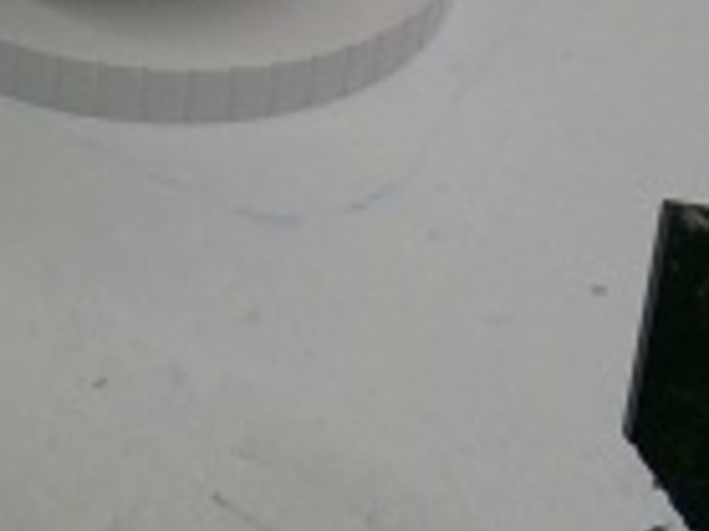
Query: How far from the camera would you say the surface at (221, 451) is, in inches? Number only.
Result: 7.7
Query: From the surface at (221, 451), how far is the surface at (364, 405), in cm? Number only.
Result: 2.9
